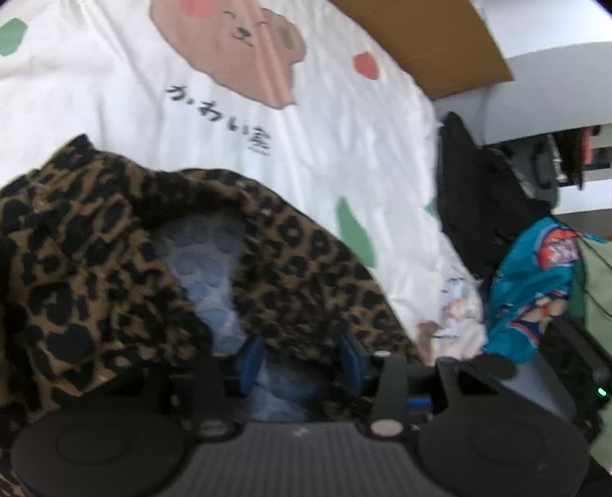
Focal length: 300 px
closest to cam between the point at (379, 401) and the point at (265, 159)?
1: the point at (265, 159)
2: the point at (379, 401)

2

Measure how far the point at (315, 44) and the point at (379, 401) are from each other.
1: 28.9 in
2: 14.6 in
3: 113.3 in
4: 57.3 in

2

The point at (182, 118) is it farther from camera than the point at (442, 484)?
1: No
2: Yes

2

At what distance from the camera does the point at (342, 72) appear?
1: 25.0 in
2: 12.9 in

2

Compared with the point at (315, 44), is the point at (158, 156) farther from the camera?
1: No
2: Yes

1

